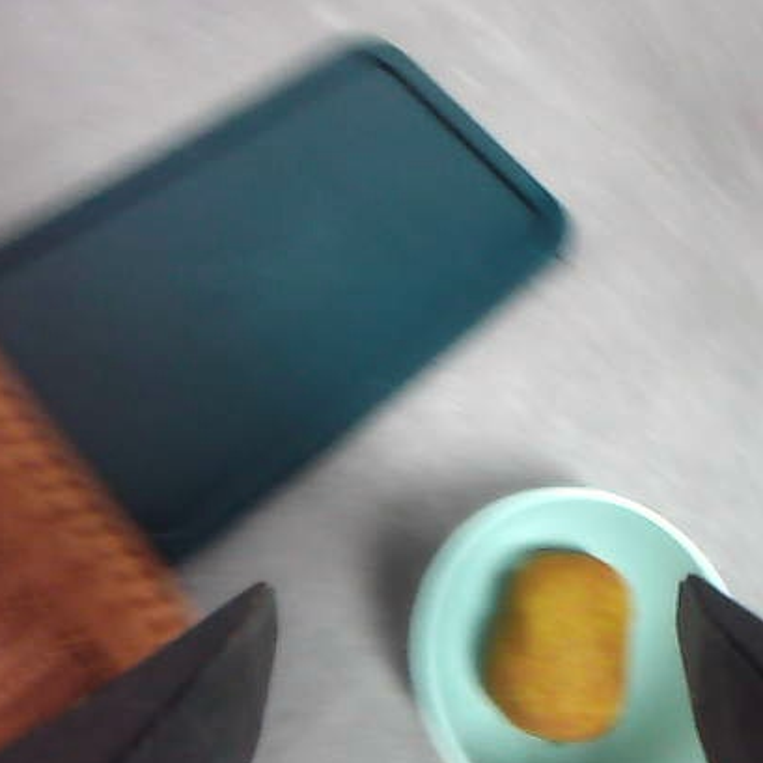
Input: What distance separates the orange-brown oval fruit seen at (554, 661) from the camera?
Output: Measured from the camera, the orange-brown oval fruit seen at (554, 661) is 30.9 cm away.
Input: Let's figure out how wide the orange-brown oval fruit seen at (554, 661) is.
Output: To grasp the orange-brown oval fruit seen at (554, 661), the gripper must open about 5.3 cm.
